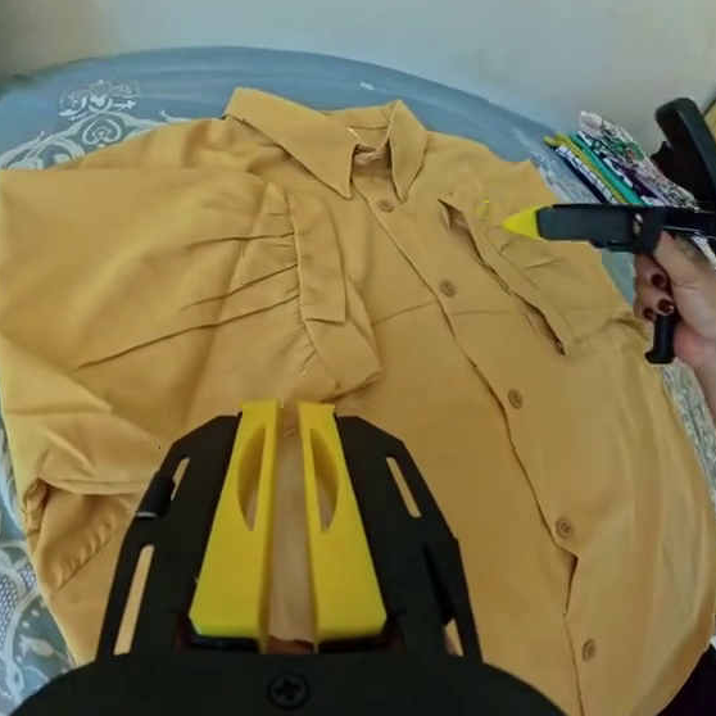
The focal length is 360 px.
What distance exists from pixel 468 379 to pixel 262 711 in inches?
10.01

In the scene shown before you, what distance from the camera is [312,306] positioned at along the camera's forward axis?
0.234m

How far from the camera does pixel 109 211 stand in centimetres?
21.4

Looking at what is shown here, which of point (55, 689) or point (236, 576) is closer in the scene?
point (55, 689)

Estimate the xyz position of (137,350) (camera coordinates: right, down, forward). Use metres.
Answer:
(-0.122, -0.007, 0.177)

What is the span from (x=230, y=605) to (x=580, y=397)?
1.140ft

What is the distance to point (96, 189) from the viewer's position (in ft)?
0.712

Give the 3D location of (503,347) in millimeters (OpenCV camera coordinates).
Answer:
(123, -12, 297)

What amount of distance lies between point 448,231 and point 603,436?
0.802 feet

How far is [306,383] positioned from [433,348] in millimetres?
107

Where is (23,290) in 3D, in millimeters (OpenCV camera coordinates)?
(-205, -53, 161)

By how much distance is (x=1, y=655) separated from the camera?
0.244 feet

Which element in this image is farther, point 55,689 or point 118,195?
point 118,195

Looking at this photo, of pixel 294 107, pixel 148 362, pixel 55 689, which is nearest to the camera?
pixel 55 689

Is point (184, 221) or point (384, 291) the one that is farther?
point (384, 291)

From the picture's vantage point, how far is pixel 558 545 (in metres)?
0.229

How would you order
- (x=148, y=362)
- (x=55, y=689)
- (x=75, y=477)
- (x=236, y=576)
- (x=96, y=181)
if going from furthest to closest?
(x=96, y=181), (x=148, y=362), (x=75, y=477), (x=236, y=576), (x=55, y=689)

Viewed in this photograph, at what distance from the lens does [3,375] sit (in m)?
0.131

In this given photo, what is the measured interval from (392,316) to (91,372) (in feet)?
0.666

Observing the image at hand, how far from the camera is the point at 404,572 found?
2.63 inches

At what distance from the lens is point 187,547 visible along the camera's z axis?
64 mm

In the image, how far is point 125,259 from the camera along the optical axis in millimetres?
201

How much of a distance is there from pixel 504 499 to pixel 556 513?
0.180 ft
